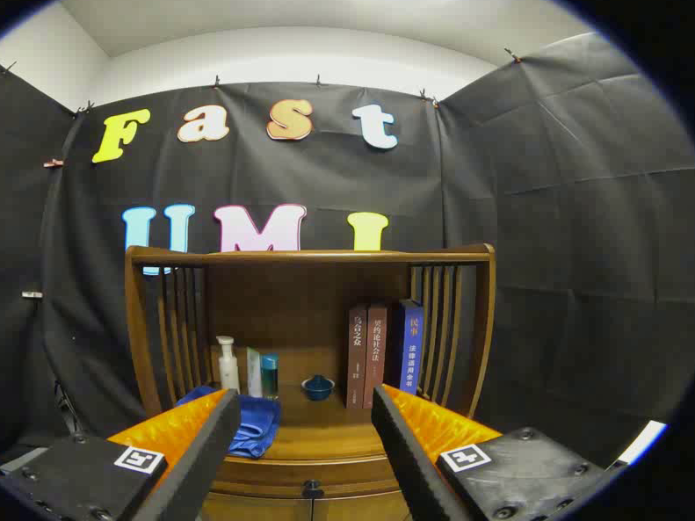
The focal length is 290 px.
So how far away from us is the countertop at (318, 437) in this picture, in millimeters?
438 millimeters.

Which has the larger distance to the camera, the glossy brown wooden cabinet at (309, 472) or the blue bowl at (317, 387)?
The blue bowl.

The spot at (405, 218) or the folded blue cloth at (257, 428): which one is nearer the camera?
The folded blue cloth at (257, 428).

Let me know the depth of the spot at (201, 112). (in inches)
40.2 inches.

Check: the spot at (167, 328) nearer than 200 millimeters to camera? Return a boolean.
False

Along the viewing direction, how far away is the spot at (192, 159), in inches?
39.0 inches.

